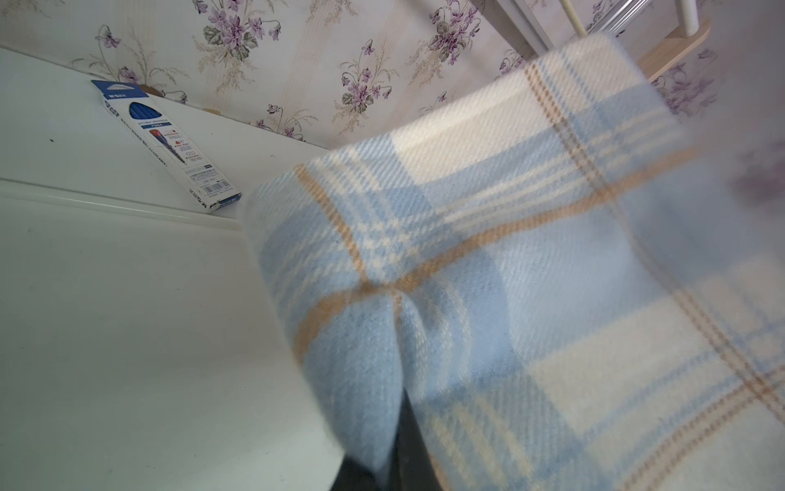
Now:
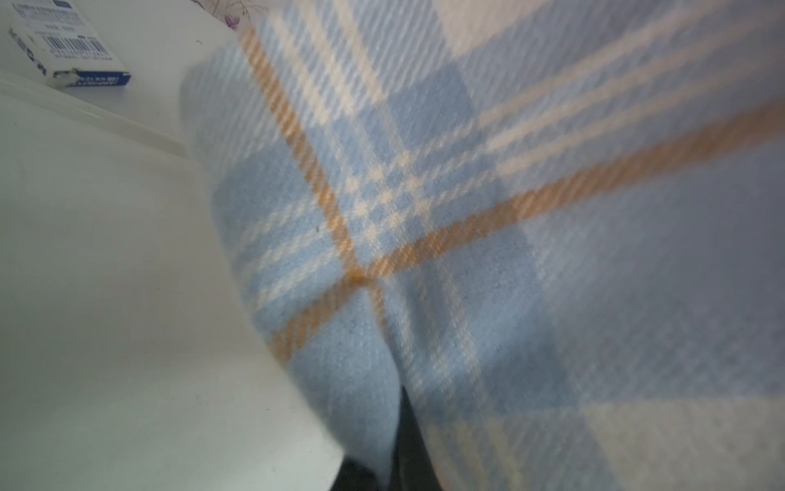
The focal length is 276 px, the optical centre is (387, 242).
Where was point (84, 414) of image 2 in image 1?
[246, 385]
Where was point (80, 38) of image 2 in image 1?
[218, 182]
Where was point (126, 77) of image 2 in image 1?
[239, 196]
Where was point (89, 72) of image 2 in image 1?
[224, 200]
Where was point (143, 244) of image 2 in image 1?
[259, 293]
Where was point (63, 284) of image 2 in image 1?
[226, 319]
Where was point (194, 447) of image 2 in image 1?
[299, 409]
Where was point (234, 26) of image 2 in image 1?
[292, 134]
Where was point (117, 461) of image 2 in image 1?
[263, 411]
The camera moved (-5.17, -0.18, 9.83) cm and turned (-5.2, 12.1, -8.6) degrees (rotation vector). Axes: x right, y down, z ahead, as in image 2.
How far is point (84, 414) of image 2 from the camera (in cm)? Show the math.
Match in image 1: (246, 385)
Lens distortion: small, but non-square pixels can throw off triangulation
Depth by eye: about 13.7 cm
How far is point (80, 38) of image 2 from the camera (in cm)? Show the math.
Match in image 1: (218, 182)
Lens distortion: small, but non-square pixels can throw off triangulation
Depth by eye: about 20.4 cm
